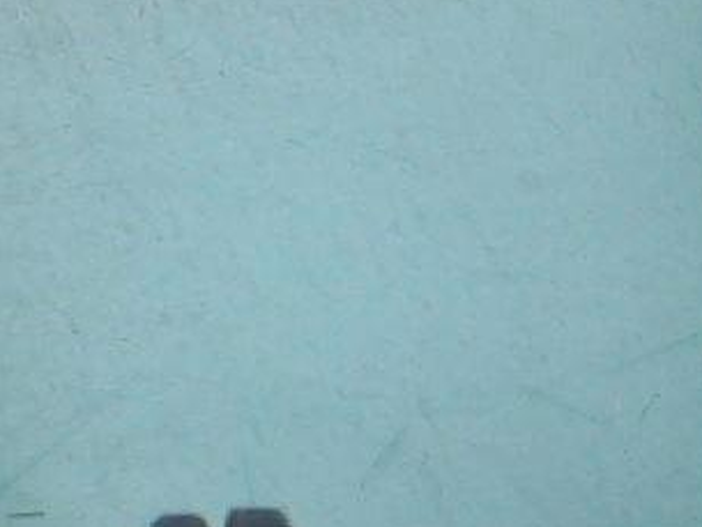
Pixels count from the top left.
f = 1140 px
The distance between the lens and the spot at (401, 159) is 14.0 in.
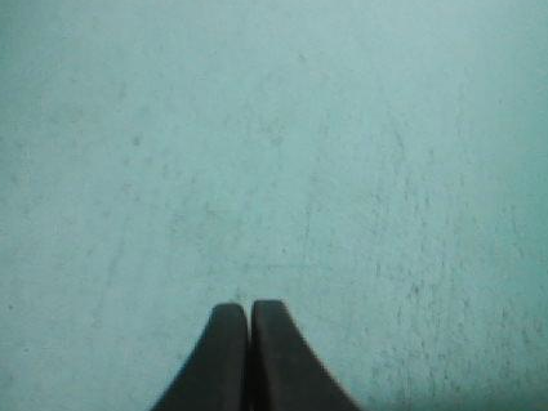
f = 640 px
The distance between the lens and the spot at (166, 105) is 10.8 in.
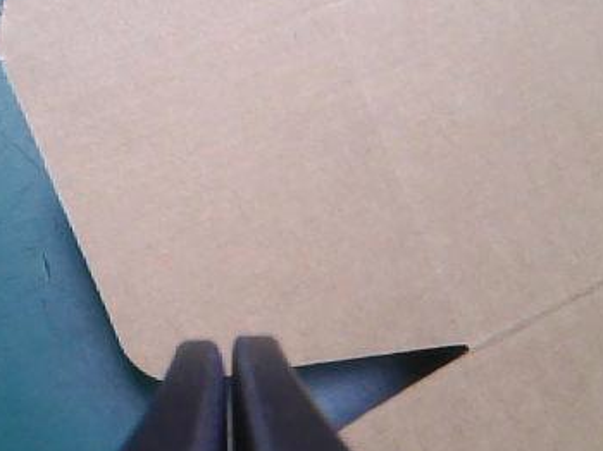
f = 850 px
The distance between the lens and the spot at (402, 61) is 10.5 in.
